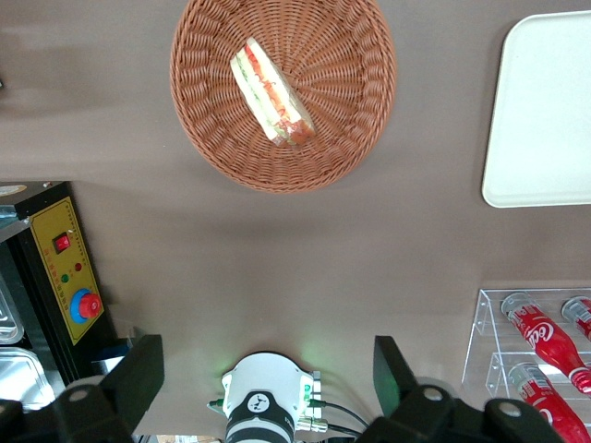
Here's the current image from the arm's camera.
> Tell me which of the surface at <90, 68> and the surface at <518, 427> is more distant from the lens. Reply in plain English.
The surface at <90, 68>.
> How far is the surface at <307, 301> away from the surface at <406, 269>? Roughly is fine. Reply in plain English.
About 19 cm apart.
> What's the z-distance of the surface at <199, 337> from the camera? Roughly is fine. Reply in plain English.
Estimated at 71 cm.
